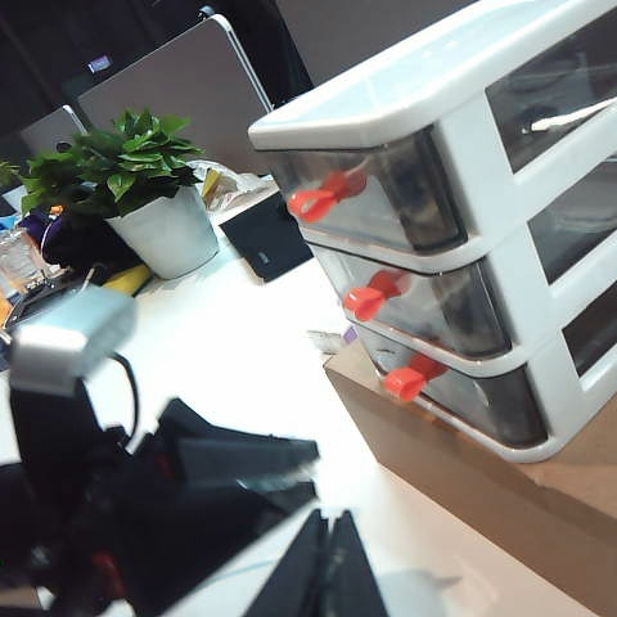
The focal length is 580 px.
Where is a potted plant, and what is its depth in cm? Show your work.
Location: (127, 176)
Edges: (112, 228), (166, 117)
Apparent size = sqrt((166 - 112)^2 + (228 - 117)^2) = 123 px
True size ≈ 20.3 cm
Distance from the camera = focal length * true size / apparent size = 580 * 20.3 / 123 = 95.7 cm
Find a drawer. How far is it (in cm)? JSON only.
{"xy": [447, 309], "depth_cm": 22.5}
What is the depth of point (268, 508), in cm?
26.2
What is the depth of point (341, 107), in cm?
22.2
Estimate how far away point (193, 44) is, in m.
1.28
